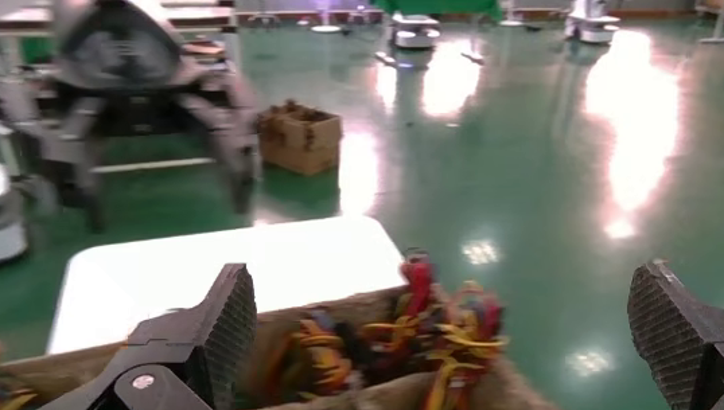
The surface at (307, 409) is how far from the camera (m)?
0.414 metres

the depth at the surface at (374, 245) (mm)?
1107 millimetres

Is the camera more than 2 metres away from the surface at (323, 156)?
yep

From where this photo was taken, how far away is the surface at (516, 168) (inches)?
130.1 inches

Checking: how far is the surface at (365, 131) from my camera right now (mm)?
3782 millimetres

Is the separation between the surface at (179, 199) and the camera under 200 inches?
yep

